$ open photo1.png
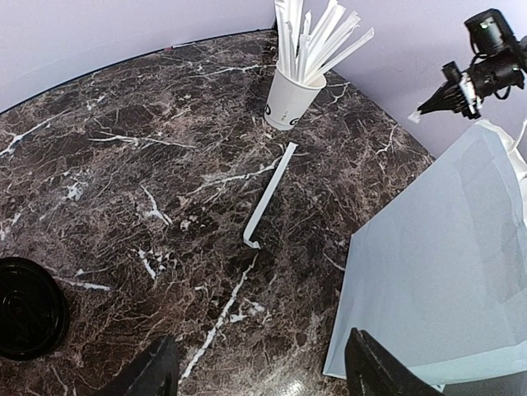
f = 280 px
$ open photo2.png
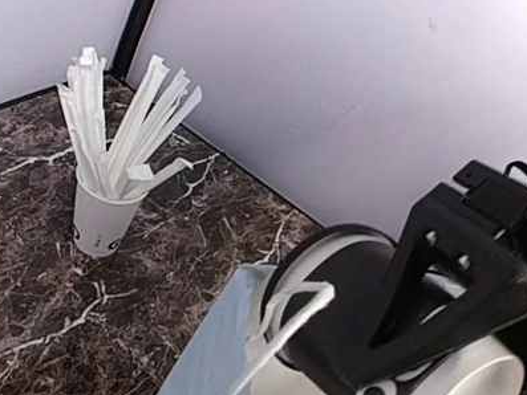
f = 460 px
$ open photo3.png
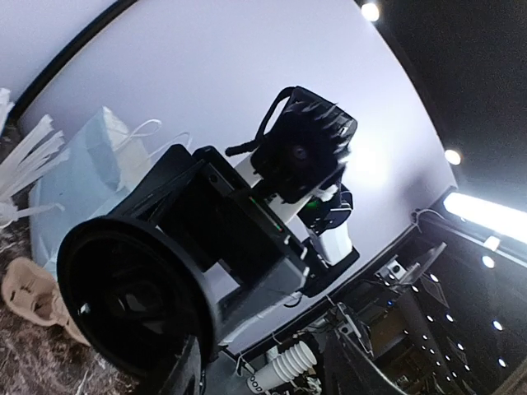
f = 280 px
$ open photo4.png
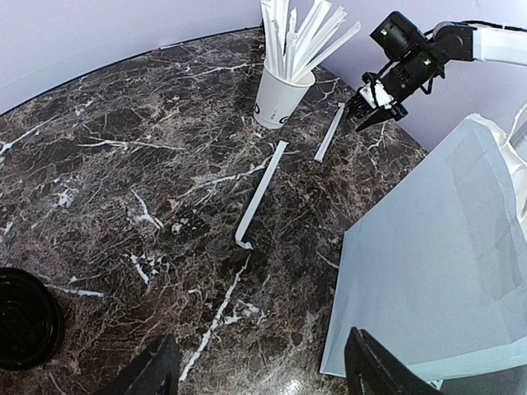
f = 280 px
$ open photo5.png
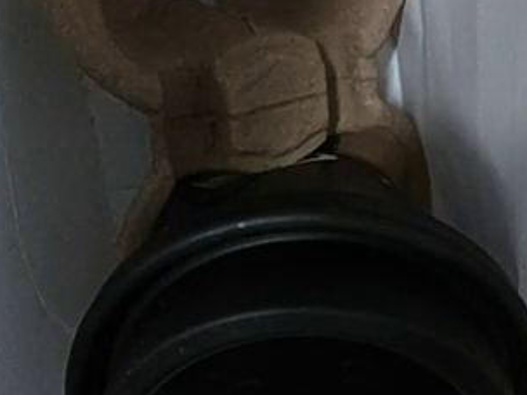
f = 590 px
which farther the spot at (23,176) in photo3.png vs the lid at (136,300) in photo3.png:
spot at (23,176) in photo3.png
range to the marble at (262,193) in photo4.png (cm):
40.2
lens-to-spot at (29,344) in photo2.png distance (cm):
41.9
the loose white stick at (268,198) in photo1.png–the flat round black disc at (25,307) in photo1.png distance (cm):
32.6
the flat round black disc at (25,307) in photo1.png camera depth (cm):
17.7
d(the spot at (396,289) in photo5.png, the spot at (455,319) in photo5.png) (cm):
1.0
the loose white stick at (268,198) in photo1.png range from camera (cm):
39.8
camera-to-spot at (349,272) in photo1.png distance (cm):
36.5
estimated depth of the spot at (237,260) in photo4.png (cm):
34.3
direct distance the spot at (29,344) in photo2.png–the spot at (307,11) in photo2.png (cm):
66.0
